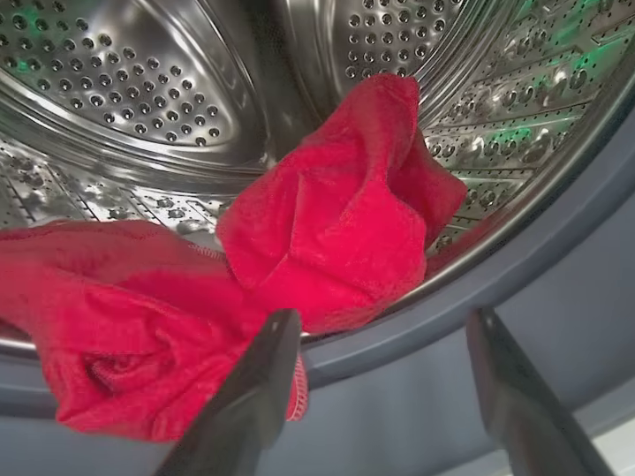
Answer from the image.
Q1. Which sits in front relative to the camera, the point at (222, 155) or the point at (8, 11)? Reply in plain English.
A1. Of the point at (8, 11) and the point at (222, 155), the one nearer the lens is the point at (8, 11).

Q2. What's the distance to the point at (344, 414) from the camera position? Reply in plain English.
A2. The point at (344, 414) lies at roughly 14 centimeters from the camera.

Q3. What is the depth value of the point at (64, 369)? Reply in plain English.
A3. Judging by eye, the point at (64, 369) is 15 centimeters from the camera.

Q4. For this image, determine the depth of the point at (124, 327). Reply in plain English.
A4. The z-distance from the camera to the point at (124, 327) is 16 centimeters.

Q5. From this vantage point, how far off is the point at (350, 448)? Reply in plain English.
A5. The range from the camera to the point at (350, 448) is 14 centimeters.

Q6. what depth is the point at (169, 314) at
Reply in plain English.
A6. The photo places the point at (169, 314) at a depth of 15 centimeters.

Q7. Between the point at (350, 448) and the point at (124, 327), what's the distance? Reply in plain English.
A7. A straight line from the point at (350, 448) to the point at (124, 327) would be 9 centimeters long.

